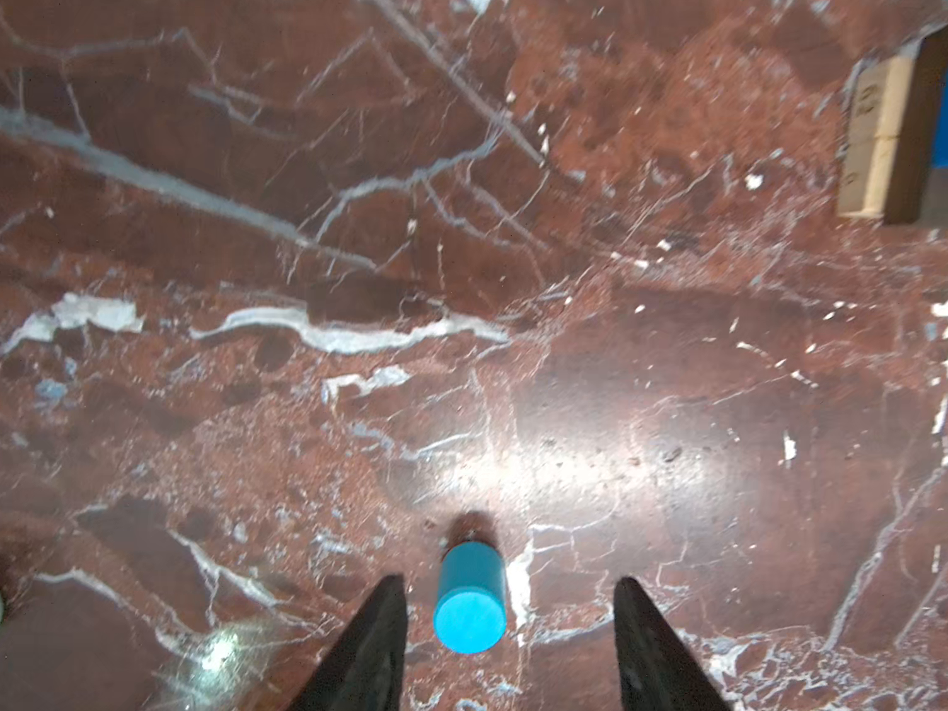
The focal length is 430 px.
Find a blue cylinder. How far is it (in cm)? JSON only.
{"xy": [469, 614], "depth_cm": 17.2}
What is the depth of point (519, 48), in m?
0.156
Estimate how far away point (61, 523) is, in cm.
18.4
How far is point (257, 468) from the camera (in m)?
0.184
